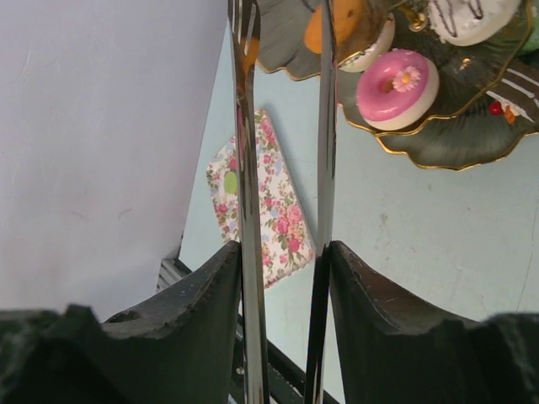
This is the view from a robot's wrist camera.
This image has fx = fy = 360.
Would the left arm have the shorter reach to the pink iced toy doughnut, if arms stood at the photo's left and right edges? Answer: no
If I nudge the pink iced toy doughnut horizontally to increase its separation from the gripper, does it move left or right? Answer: right
